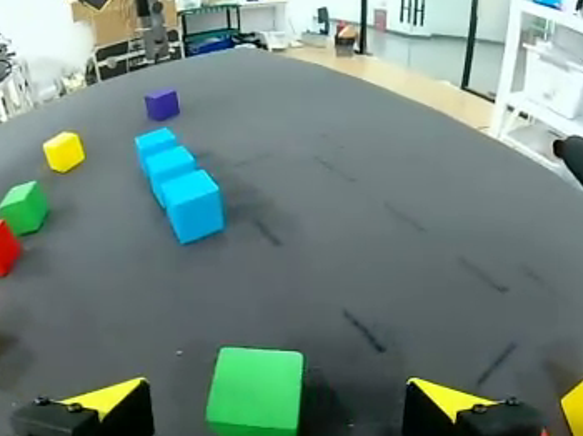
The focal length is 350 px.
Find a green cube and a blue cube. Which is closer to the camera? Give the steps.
Green cube: at (255, 390), depth ≈ 11.1 cm
Blue cube: at (192, 197), depth ≈ 19.4 cm
Depths: 11.1 < 19.4
Closer: green cube
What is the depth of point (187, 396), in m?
0.139
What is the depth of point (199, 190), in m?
0.198
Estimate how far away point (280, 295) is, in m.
0.180
